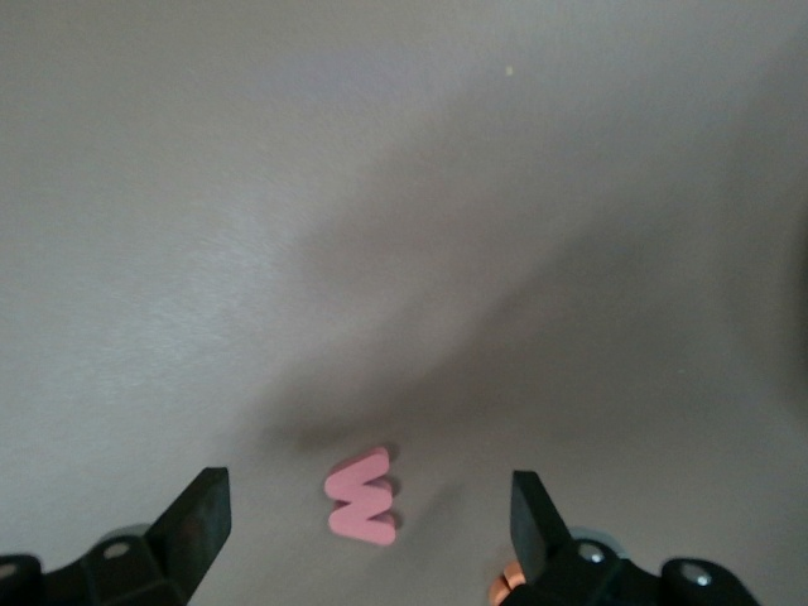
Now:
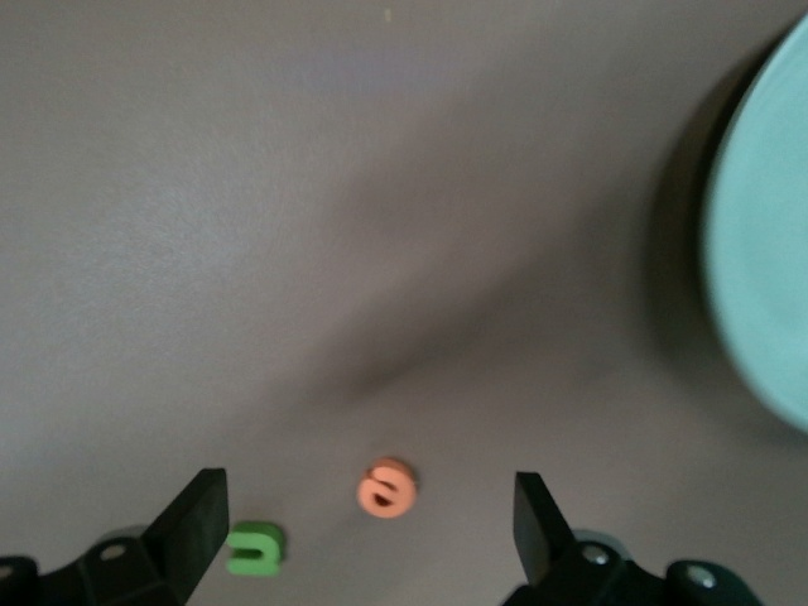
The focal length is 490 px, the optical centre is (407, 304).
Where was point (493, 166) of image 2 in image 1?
[629, 221]
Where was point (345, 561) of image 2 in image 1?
out of view
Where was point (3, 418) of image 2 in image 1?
[79, 540]
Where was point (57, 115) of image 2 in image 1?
[154, 195]
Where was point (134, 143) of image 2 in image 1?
[237, 219]
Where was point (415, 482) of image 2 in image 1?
hidden
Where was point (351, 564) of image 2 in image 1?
out of view
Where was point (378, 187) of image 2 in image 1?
[505, 251]
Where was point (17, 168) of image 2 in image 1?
[108, 255]
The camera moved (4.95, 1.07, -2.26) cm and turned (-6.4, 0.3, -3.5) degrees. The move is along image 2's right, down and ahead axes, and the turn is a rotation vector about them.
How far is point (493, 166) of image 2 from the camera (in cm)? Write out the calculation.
Match in image 1: (629, 221)
Lens distortion: small
Without the rotation = (629, 221) rotated by (6.4, -0.3, 3.5) degrees = (638, 178)
Shift in x = 638 − 493 = 145 px
Pixels from centre = 638 − 407 = 231 px
Depth = (focal length × move right − pixels from centre × move ahead) / shift = (490 × 4.95 − 231 × (-2.26)) / 145 = (2425.5 − (-522.06)) / 145 = 2947.56 / 145 = 20.3 cm
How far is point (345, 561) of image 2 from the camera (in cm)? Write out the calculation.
Match in image 1: out of view, so can't triangulate
Estimated depth ≈ 24.1 cm
